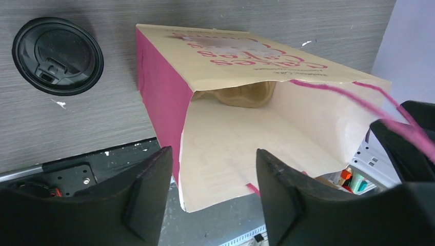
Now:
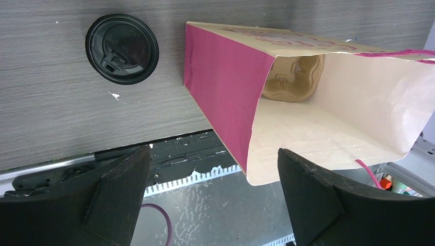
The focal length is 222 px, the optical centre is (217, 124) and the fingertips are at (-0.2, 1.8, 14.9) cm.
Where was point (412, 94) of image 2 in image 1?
[352, 108]
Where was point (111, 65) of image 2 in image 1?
[47, 75]
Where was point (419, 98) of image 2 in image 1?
[358, 112]
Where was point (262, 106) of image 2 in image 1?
[217, 114]
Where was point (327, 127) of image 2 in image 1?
[279, 137]
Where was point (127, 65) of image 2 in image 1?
[68, 74]
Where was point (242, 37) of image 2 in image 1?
[180, 53]
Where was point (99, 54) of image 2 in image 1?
[31, 62]
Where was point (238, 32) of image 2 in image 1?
[185, 40]
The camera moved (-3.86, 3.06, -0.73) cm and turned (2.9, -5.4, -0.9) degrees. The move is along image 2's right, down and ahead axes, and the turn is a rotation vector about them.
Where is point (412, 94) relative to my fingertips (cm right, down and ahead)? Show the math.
In image 1: (352, 108)
Lens distortion: small
With the camera's turn undone = (352, 108) rotated by (-2.9, 5.4, 0.9) degrees = (382, 121)
Parallax in x = 382 - 412 = -30 px
Pixels from centre = 382 - 217 = 165 px
Depth = (focal length * move right - pixels from centre * move ahead) / parallax = (222 * (-3.86) - 165 * (-0.73)) / (-30) = (-856.92 - (-120.45)) / (-30) = -736.47 / (-30) = 24.5 cm
Right of the camera: about 21.8 cm
Down from the camera: about -3.4 cm
Offset = (right, down, depth) - fingertips = (21.8, -3.4, 24.5) - (-0.2, 1.8, 14.9) = (22.0, -5.2, 9.6) cm
Is that point where the fingertips would close? no
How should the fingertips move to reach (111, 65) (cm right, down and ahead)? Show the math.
In image 1: (47, 75)
Lens distortion: small
With the camera's turn undone = (47, 75) rotated by (-2.9, 5.4, 0.9) degrees = (80, 87)
Parallax in x = 80 - 111 = -31 px
Pixels from centre = 80 - 217 = -137 px
Depth = (focal length * move right - pixels from centre * move ahead) / parallax = (222 * (-3.86) - (-137) * (-0.73)) / (-31) = (-856.92 - 100.01) / (-31) = -956.93 / (-31) = 30.9 cm
Right of the camera = (x - centre x) * depth / focal length = (111 - 217) * 30.9 / 222 = -14.8 cm
Down from the camera = (y - centre y) * depth / focal length = (65 - 124) * 30.9 / 222 = -8.2 cm
Offset = (right, down, depth) - fingertips = (-14.8, -8.2, 30.9) - (-0.2, 1.8, 14.9) = (-14.6, -10.0, 16.0) cm
Is that point where the fingertips would close? no
